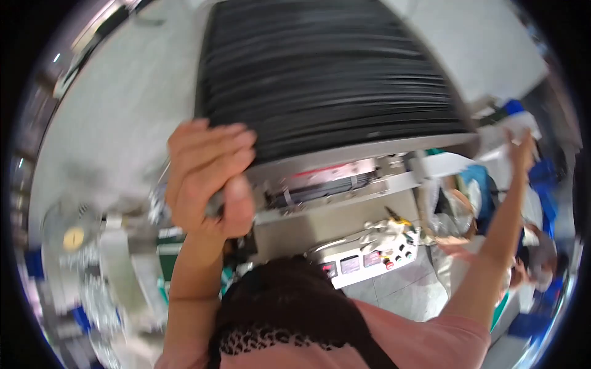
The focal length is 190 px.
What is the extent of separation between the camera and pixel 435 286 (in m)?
1.021

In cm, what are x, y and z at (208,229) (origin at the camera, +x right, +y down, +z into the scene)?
(-7.0, 2.5, 13.2)

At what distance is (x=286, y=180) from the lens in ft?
1.418

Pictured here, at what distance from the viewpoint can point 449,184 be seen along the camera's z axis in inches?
28.40

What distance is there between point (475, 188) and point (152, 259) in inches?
79.20

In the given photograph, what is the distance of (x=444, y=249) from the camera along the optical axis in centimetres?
94.1

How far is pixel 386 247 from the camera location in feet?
1.897

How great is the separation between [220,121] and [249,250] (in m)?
0.553

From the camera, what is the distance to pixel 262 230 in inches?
26.16

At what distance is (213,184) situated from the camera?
10.4 centimetres

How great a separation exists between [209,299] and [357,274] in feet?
1.842

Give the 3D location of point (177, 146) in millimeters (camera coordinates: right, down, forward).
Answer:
(-82, -34, 104)

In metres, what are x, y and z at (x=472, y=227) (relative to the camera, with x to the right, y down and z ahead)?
(0.882, 0.156, 0.651)

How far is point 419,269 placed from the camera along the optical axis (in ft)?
3.572

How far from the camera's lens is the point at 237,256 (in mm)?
589
